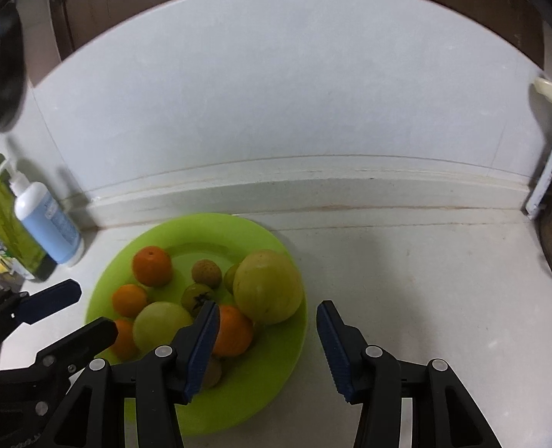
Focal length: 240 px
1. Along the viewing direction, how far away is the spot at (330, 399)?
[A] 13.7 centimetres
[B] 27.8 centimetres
[A] 13.7 centimetres
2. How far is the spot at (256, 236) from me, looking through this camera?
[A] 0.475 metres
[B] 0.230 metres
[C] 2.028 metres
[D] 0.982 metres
[B] 0.230 metres
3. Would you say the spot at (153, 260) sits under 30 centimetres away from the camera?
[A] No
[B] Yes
[B] Yes
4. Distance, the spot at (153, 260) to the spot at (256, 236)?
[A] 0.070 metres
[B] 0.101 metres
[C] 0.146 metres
[B] 0.101 metres
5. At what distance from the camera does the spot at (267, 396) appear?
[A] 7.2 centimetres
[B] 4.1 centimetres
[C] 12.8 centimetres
[C] 12.8 centimetres
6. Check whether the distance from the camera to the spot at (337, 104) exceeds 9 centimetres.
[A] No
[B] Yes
[B] Yes
